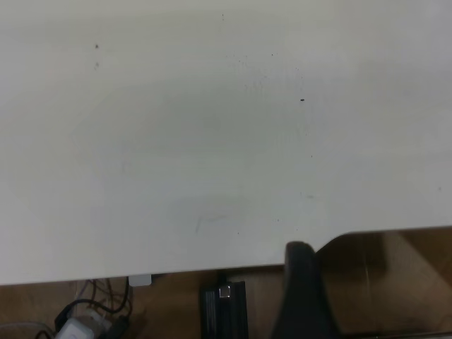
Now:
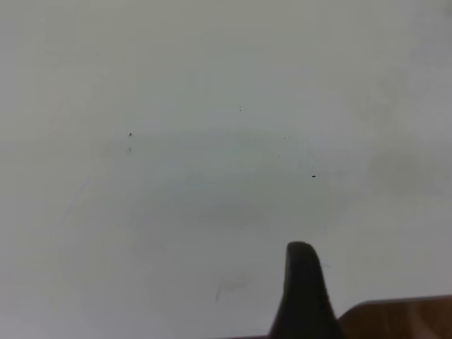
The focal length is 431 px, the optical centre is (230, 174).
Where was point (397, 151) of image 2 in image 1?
[399, 71]
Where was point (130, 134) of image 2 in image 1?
[97, 43]
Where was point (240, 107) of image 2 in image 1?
[226, 13]
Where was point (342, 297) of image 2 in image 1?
[324, 228]
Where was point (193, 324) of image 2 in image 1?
[172, 255]
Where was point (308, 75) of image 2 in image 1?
out of view
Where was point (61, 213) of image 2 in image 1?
[24, 135]
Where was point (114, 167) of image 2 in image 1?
[80, 82]
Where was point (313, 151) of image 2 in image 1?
[306, 69]
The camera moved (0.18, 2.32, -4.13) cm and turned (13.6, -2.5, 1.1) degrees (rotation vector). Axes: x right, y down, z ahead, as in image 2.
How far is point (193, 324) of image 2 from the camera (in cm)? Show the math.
Match in image 1: (172, 255)
Lens distortion: small
Without the rotation = (172, 255) rotated by (-13.6, 2.5, -1.1) degrees = (190, 368)
Parallax in y = 368 - 324 = 44 px
Pixels from centre = 368 - 174 = 194 px
Depth = (focal length * move down - pixels from centre * move ahead) / parallax = (431 * 2.32 - 194 * (-4.13)) / 44 = (999.92 - (-801.22)) / 44 = 1801.14 / 44 = 40.9 cm
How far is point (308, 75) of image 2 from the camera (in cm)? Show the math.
Match in image 1: out of view, so can't triangulate
Depth by eye: about 51.0 cm
